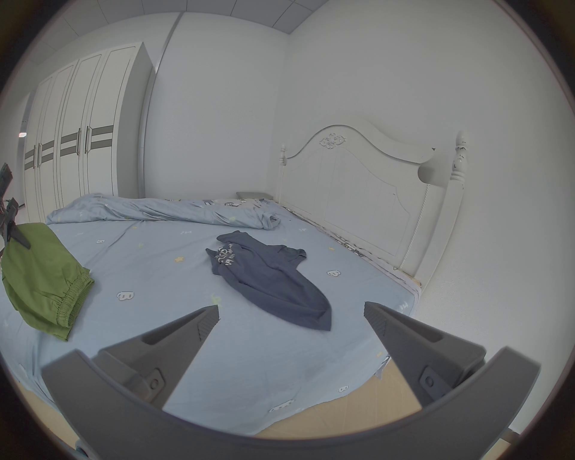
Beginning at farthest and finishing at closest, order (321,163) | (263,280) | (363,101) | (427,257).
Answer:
(321,163), (363,101), (427,257), (263,280)

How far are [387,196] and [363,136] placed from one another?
0.339m

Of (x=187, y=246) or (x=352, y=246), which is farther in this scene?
(x=352, y=246)

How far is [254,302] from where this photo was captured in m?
0.340

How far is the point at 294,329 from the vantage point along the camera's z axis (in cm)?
29.2

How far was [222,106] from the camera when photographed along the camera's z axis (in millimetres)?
1431

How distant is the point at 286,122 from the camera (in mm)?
1444

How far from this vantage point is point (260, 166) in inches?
75.65

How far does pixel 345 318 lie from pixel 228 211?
0.721m

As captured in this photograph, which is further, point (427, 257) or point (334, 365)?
point (427, 257)

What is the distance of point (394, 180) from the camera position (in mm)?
573

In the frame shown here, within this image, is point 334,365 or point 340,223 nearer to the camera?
point 334,365

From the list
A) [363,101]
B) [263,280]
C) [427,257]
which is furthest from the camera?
[363,101]

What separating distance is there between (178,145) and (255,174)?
100.2 cm

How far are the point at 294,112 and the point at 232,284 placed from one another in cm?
159.7

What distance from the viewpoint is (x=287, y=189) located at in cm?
139.4

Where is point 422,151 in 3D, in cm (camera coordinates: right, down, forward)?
(52.5, -30.9, 44.3)

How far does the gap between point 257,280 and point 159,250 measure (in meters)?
0.394

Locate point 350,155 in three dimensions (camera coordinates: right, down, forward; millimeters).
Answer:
(344, -408, 760)

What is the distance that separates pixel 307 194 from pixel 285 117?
3.336 ft

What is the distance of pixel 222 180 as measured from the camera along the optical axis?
1.769 metres

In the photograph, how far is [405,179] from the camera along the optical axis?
0.528 meters

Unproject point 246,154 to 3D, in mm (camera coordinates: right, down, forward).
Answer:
(-516, -947, 1780)
